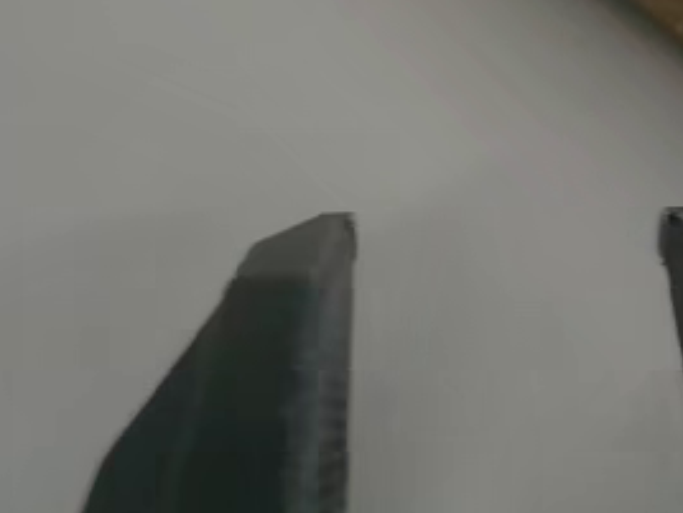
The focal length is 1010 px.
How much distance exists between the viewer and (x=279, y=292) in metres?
0.078

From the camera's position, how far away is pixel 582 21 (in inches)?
5.85

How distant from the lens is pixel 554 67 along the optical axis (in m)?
0.145

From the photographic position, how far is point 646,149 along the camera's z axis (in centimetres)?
14.0

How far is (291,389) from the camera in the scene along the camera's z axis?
70 mm

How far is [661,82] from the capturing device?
145mm

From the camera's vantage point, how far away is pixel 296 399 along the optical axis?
69mm
